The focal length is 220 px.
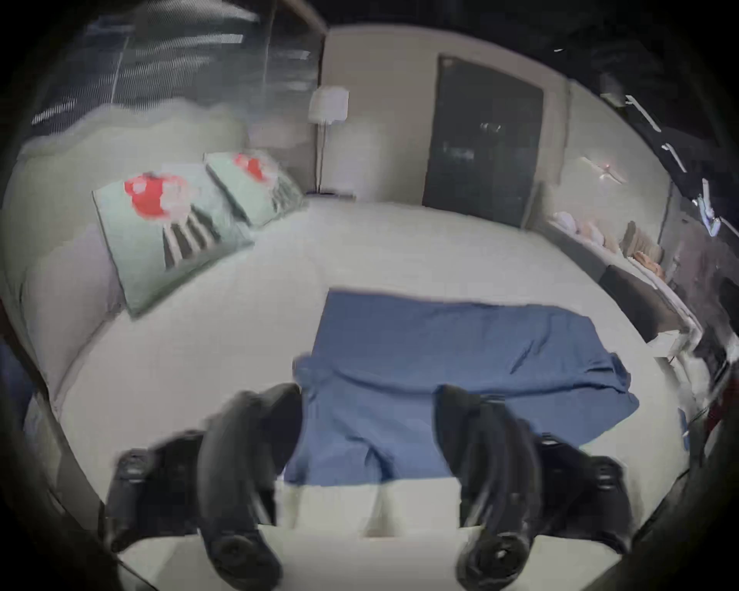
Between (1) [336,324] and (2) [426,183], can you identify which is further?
(2) [426,183]

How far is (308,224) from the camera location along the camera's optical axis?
753mm

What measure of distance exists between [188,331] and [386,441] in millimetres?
354

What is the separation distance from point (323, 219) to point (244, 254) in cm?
37.4

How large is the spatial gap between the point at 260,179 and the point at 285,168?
4.209ft

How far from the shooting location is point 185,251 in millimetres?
380

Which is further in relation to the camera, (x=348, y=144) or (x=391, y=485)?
(x=348, y=144)

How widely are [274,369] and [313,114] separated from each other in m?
2.145

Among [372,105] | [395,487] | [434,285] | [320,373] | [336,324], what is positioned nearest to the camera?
[395,487]

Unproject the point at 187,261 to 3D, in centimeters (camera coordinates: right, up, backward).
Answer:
(-41.8, 8.0, -38.7)

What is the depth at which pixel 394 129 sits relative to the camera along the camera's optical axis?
2075 mm

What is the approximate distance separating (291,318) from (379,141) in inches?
103.32

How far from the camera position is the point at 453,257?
60.8 centimetres

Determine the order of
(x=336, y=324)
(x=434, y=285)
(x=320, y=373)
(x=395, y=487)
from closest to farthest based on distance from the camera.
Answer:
(x=395, y=487) → (x=320, y=373) → (x=336, y=324) → (x=434, y=285)

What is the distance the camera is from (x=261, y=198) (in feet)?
2.363

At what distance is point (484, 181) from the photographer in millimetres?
2267

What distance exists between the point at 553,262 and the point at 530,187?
235.0 centimetres

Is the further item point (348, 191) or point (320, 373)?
point (348, 191)

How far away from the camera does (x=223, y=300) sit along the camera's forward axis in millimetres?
365

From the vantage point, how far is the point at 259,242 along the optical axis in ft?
1.977

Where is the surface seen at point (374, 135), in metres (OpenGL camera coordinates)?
(0.053, 1.899, -2.139)

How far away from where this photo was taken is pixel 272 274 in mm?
452

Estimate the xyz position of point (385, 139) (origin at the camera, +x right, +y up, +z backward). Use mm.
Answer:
(189, 1846, -2154)
